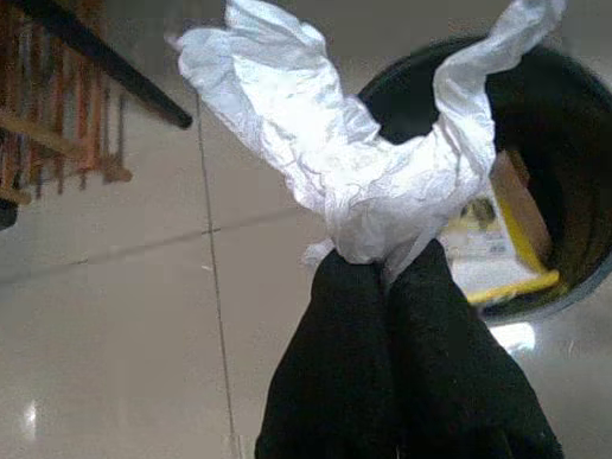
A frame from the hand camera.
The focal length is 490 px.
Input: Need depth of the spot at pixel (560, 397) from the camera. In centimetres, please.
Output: 56
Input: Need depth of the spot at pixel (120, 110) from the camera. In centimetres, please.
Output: 81
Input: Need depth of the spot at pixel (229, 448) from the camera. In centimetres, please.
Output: 67
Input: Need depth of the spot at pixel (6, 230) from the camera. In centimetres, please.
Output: 84
